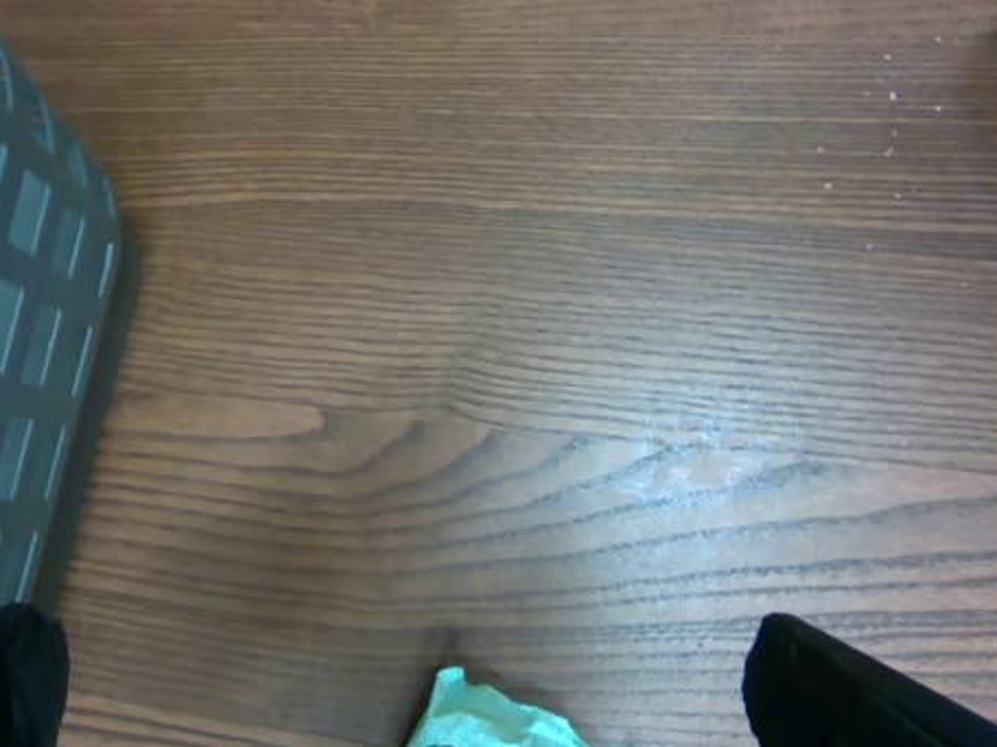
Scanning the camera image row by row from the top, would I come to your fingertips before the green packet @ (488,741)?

Yes.

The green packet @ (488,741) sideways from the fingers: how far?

3.0 centimeters to the right.

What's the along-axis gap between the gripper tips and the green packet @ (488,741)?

8.8 centimeters.

